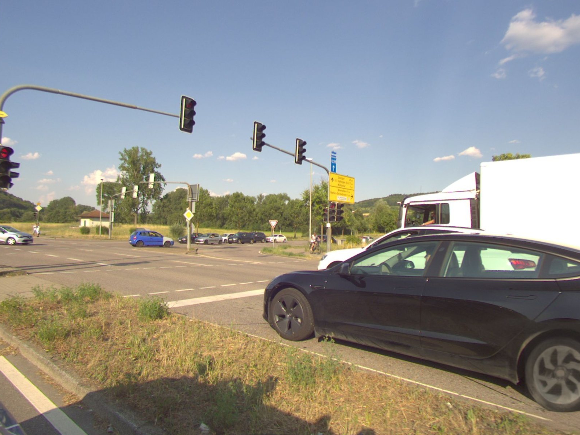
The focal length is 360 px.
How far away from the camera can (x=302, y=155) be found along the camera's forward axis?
1946 cm

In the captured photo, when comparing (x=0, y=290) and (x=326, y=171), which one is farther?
(x=326, y=171)

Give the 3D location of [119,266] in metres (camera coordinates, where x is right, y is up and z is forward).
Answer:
(-6.73, -1.89, 13.88)

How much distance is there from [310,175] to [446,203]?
70.1ft

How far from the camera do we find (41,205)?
45981 millimetres

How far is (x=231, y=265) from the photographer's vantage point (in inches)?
660

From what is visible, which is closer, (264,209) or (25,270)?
(25,270)

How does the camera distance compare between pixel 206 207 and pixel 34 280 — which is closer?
pixel 34 280

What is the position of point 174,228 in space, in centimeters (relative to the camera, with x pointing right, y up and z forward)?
(-1846, -178, 5702)

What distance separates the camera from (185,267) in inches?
588

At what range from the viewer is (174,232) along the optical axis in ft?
186

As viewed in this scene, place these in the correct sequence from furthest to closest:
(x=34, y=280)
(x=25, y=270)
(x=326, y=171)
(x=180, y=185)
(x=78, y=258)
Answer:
1. (x=180, y=185)
2. (x=326, y=171)
3. (x=78, y=258)
4. (x=25, y=270)
5. (x=34, y=280)

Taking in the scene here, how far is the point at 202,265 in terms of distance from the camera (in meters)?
16.7

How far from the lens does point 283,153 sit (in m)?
18.7

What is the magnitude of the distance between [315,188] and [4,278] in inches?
1636

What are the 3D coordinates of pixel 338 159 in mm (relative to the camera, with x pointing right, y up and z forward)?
(2915, 3376, 21937)

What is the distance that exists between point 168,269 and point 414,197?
9261 millimetres

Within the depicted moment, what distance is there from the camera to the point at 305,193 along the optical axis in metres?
49.4

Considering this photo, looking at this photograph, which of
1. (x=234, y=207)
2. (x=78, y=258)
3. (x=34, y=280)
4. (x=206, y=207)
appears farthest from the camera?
(x=234, y=207)

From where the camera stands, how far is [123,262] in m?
15.9

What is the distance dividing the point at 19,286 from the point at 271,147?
1224 cm

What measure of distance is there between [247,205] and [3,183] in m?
60.4

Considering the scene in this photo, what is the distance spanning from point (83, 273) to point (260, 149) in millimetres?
9214
